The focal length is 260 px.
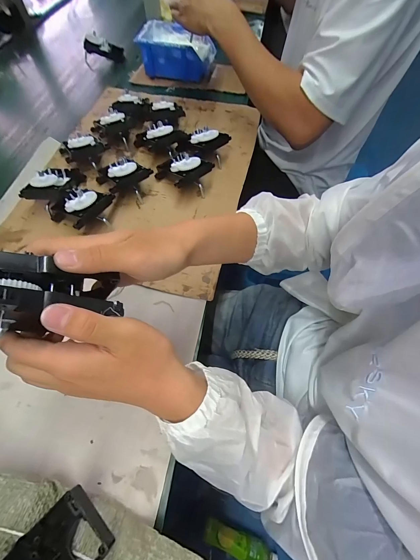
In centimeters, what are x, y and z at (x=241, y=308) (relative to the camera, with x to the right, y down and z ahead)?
(6.3, 5.7, 51.8)

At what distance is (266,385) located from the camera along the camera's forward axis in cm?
41.6

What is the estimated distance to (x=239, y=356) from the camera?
1.498 feet

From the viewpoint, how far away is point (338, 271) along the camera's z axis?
29.2 centimetres

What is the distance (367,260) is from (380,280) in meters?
0.03

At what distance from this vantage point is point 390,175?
0.28 metres

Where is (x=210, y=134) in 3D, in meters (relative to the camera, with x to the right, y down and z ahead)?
(0.001, -0.275, 0.491)

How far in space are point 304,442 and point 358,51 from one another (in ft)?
1.78

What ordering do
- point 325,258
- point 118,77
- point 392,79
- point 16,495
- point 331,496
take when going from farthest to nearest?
point 118,77, point 392,79, point 325,258, point 16,495, point 331,496

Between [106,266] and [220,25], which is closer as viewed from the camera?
[106,266]

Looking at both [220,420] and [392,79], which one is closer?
[220,420]

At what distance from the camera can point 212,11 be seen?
480 mm

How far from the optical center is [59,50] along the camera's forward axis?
3.755 feet

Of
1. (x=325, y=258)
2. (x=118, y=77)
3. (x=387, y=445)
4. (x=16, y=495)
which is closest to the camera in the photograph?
(x=387, y=445)

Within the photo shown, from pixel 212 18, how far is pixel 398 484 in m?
0.70

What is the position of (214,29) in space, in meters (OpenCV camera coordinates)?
(0.008, -0.470, 0.490)

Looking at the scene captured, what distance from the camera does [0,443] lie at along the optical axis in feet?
0.99

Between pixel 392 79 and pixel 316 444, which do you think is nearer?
pixel 316 444

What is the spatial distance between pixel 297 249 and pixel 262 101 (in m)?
0.31

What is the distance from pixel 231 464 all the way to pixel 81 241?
239 mm

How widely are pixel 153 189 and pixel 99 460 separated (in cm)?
42.7

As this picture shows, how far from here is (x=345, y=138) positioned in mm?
603

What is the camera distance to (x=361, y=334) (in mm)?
318
